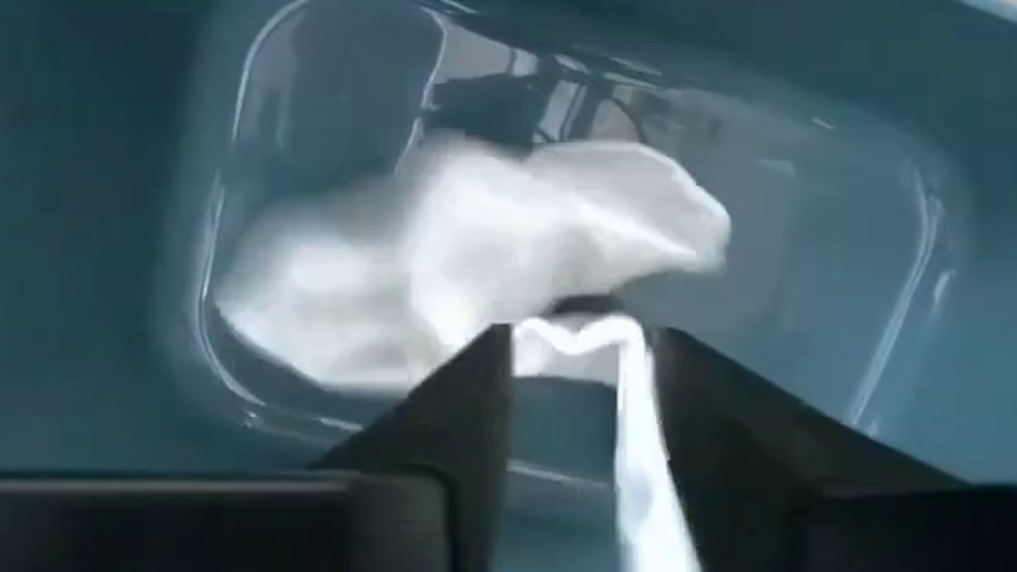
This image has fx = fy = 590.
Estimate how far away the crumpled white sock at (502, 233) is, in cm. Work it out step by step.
Real size ≈ 14.7 cm
Edges: (239, 337), (677, 164)
Apparent size = √((677 − 239)² + (337 − 164)²) = 471 px
Distance = focal length × real size / apparent size = 590 × 14.7 / 471 = 18.4 cm
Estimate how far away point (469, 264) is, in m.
0.173
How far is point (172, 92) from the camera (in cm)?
16.1
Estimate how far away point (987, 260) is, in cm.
18.3
